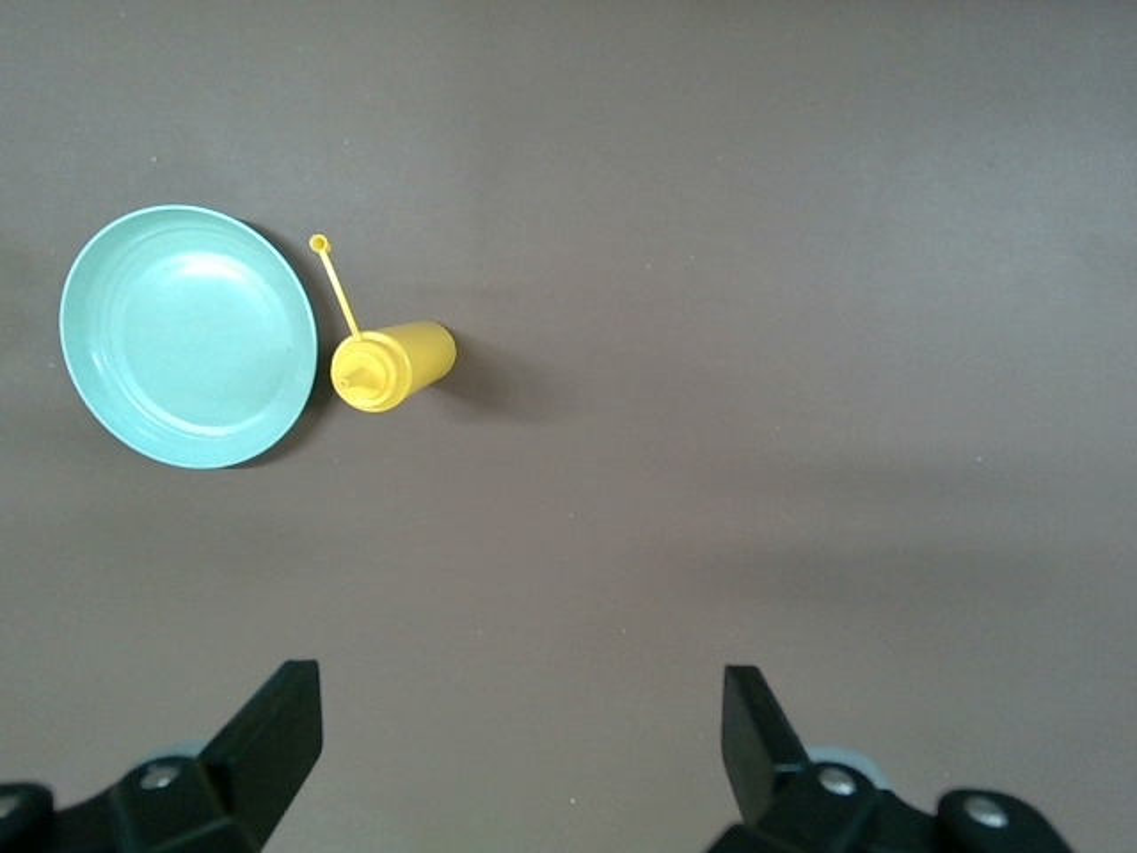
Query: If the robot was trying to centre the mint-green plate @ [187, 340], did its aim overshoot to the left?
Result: No
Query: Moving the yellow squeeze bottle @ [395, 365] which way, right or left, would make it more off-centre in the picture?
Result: Left
